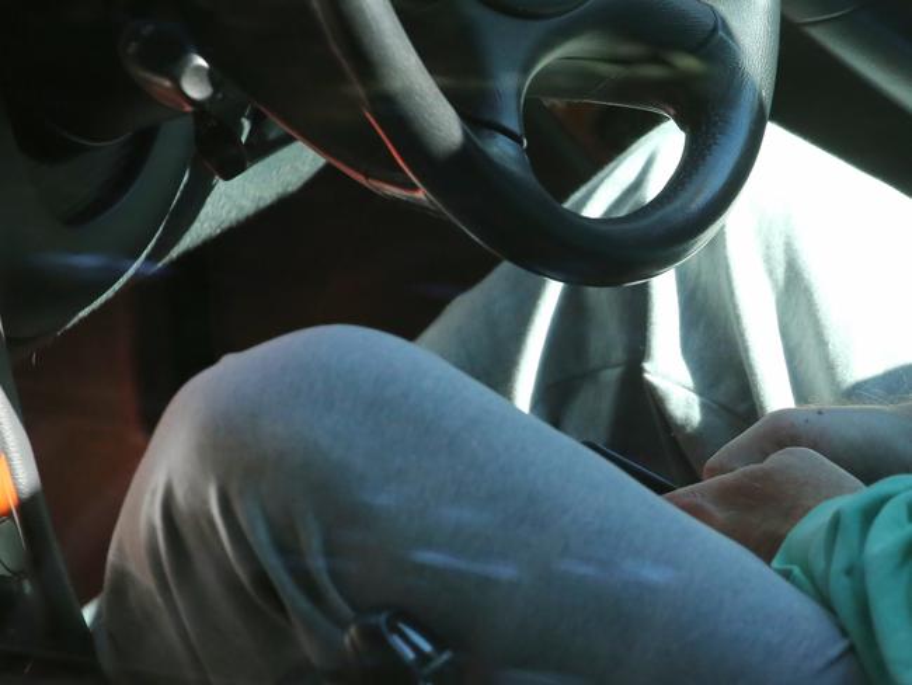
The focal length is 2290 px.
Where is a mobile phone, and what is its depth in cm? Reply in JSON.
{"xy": [633, 469], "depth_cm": 156.6}
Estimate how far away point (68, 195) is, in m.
1.648
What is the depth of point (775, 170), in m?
1.835
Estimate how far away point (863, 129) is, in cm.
217.0
